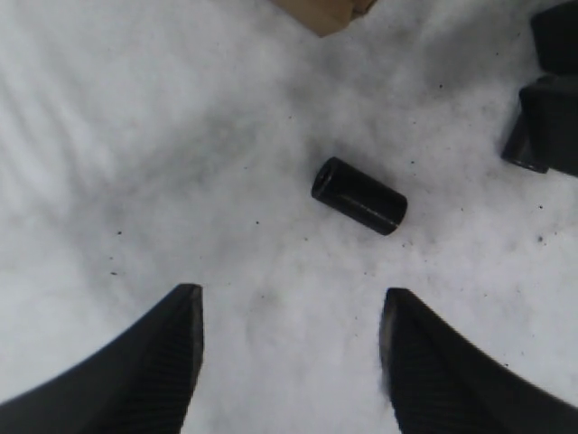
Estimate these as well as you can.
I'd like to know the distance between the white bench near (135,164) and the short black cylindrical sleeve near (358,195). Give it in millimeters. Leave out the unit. 82
